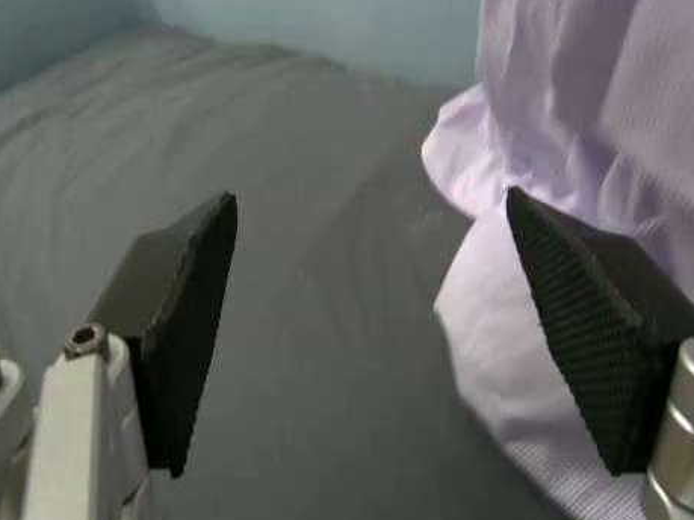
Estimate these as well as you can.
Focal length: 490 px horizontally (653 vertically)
Estimate how far pixel column 200, row 180 lies from pixel column 504, row 411 in the physical scene. (Unit: centimeters) Roughly is fine.
44 cm
camera to pixel column 333, row 229 distance pls
(Unit: centimeters) Roughly is fine.
49 cm
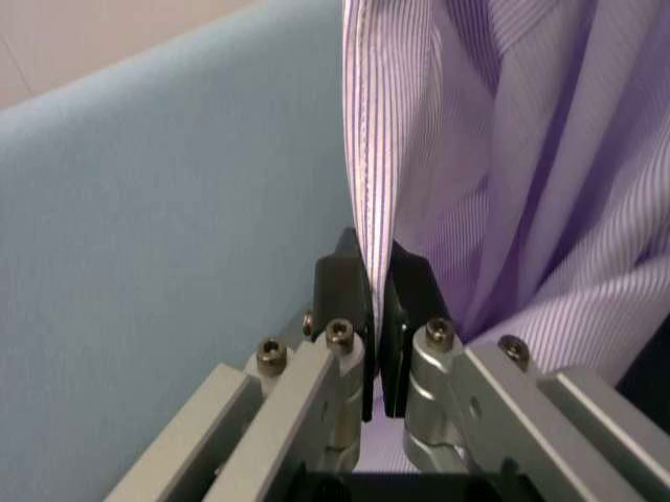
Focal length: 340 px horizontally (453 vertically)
Estimate how far pixel column 123, row 284 lies from pixel column 21, row 80 in the physical scene. (Unit: centimeters) Roughly is fine.
24 cm
camera to pixel column 126, row 344 distance pls
(Unit: centimeters) Roughly is fine.
46 cm
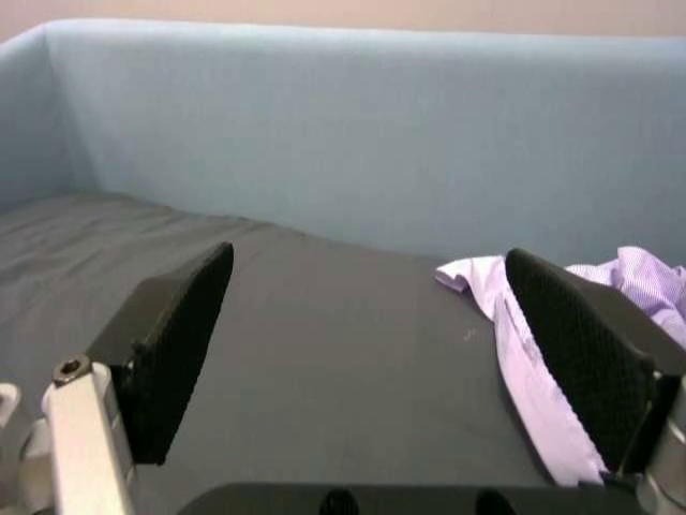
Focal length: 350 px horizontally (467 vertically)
Estimate how far the shirt at column 517, row 349 lies from pixel column 510, row 387 in the physical scene. (Unit: centimeters) Roughly is fine.
4 cm
camera to the shirt at column 517, row 349 distance pls
(Unit: centimeters) Roughly is fine.
45 cm
